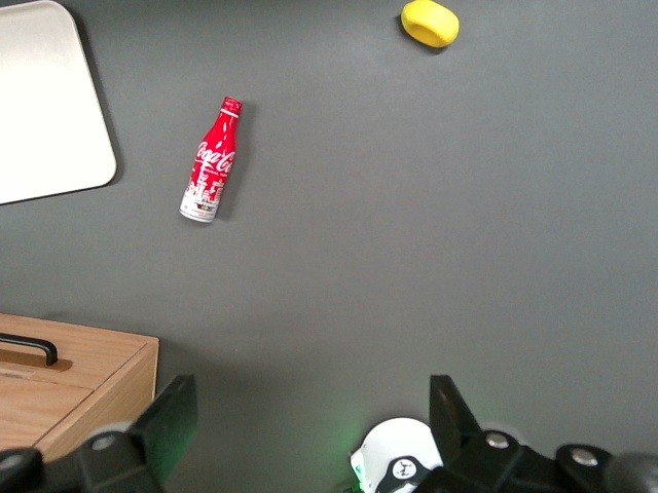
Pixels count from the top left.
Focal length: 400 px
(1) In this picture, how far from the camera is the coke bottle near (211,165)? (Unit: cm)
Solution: 57.8 centimeters
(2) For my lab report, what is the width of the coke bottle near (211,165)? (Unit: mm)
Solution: 52 millimeters
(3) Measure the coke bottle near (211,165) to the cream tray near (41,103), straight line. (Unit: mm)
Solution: 292 millimeters
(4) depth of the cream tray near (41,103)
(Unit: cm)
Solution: 60.5 centimeters
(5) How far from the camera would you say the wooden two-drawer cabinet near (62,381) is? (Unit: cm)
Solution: 53.3 centimeters
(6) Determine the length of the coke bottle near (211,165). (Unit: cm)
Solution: 18.8 centimeters
